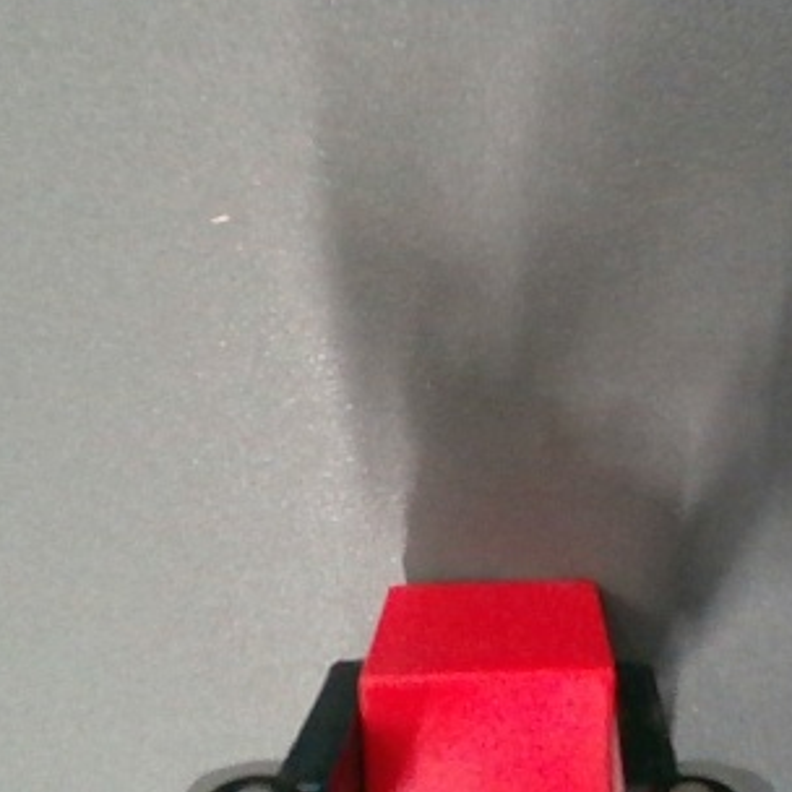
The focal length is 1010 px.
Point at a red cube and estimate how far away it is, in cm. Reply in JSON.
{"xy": [493, 785], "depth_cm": 13.6}
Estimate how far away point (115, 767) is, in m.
0.185
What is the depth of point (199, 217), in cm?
14.9
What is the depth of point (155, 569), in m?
0.170
